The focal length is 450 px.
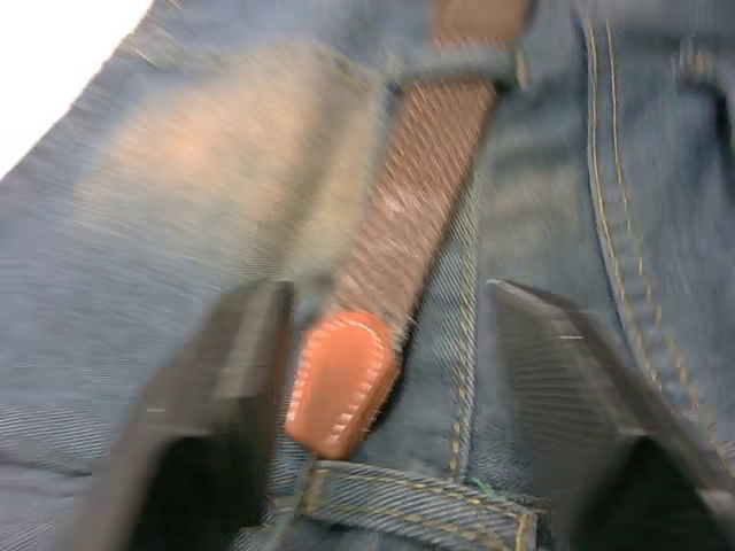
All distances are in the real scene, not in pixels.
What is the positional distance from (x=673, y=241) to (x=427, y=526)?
0.097 meters

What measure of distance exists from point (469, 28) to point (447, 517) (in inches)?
6.04

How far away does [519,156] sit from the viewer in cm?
14.4

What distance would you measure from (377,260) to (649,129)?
0.095m

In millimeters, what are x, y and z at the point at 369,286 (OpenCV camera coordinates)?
(0, 3, 121)

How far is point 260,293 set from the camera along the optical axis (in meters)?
0.082

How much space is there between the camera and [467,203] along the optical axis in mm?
137

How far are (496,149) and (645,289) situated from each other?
0.062 meters

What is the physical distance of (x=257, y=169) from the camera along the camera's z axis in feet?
0.493

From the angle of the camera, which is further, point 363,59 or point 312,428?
point 363,59

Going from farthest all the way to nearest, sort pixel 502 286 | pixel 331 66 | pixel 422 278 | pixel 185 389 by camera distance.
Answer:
pixel 331 66 > pixel 422 278 > pixel 502 286 > pixel 185 389

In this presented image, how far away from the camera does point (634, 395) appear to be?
6.2cm

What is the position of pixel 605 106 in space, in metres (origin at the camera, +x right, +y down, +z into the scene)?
(0.076, -0.054, 0.143)

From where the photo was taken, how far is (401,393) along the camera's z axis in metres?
0.114

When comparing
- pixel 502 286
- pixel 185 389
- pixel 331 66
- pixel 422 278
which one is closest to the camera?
pixel 185 389

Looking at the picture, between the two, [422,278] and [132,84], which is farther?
[132,84]

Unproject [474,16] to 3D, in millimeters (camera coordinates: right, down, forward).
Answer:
(38, -93, 160)

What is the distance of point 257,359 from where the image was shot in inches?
2.62

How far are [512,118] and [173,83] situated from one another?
0.136 meters

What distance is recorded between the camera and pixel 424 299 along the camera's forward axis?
0.124 metres

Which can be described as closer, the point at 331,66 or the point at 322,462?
the point at 322,462

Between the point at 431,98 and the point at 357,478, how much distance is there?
119 millimetres

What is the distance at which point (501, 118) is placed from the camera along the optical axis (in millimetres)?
151
